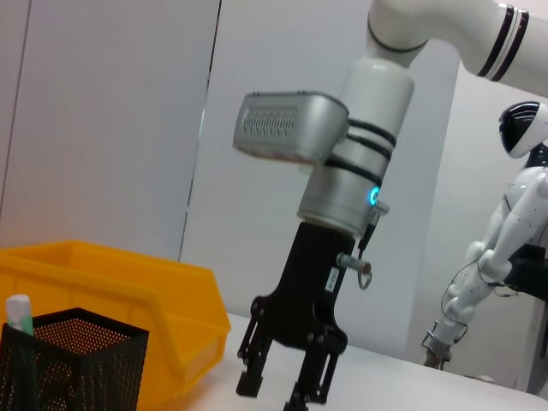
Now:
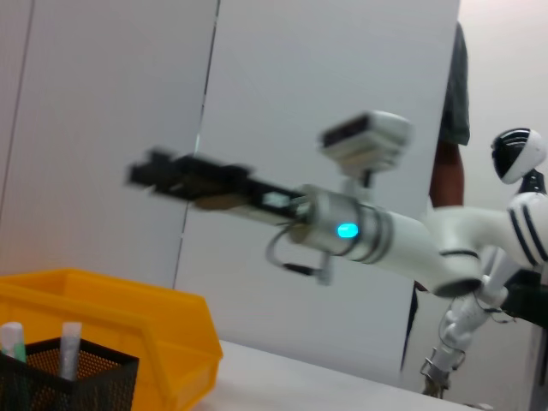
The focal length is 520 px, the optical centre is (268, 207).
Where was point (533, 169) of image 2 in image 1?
[540, 143]
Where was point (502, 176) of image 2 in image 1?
[509, 150]
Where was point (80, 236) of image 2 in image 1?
[85, 208]
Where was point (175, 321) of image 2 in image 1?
[183, 294]
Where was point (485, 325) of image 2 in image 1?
[488, 299]
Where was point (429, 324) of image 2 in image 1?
[431, 297]
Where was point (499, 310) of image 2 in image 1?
[502, 284]
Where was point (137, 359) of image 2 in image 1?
[146, 332]
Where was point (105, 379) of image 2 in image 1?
[115, 352]
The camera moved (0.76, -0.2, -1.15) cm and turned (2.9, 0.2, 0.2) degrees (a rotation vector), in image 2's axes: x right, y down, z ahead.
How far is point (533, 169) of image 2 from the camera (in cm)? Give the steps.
Match in image 1: (540, 143)
Lens distortion: small
Corrected for the turn = (540, 143) rotated by (-2.9, -0.2, -0.2) degrees = (536, 169)
Disparity in x = 536 - 533 = 3 px, too small to triangulate
Estimated depth: about 191.9 cm
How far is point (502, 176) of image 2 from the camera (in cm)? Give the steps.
Match in image 1: (509, 150)
Lens distortion: small
Corrected for the turn = (509, 150) rotated by (-2.9, -0.2, -0.2) degrees = (506, 176)
Disparity in x = 506 - 502 = 4 px, too small to triangulate
Estimated depth: about 194.7 cm
